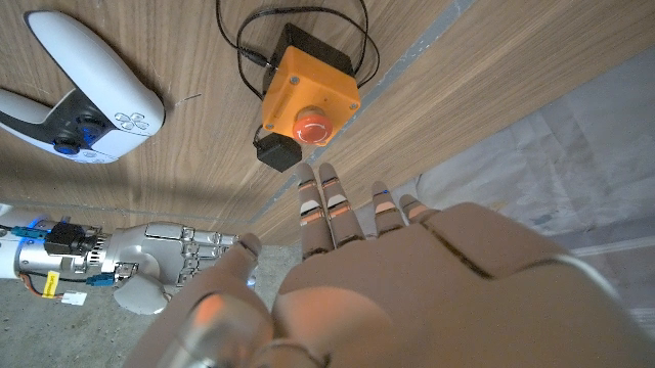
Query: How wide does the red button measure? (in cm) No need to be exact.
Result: 4 centimetres
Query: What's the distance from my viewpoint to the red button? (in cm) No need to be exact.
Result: 22 centimetres
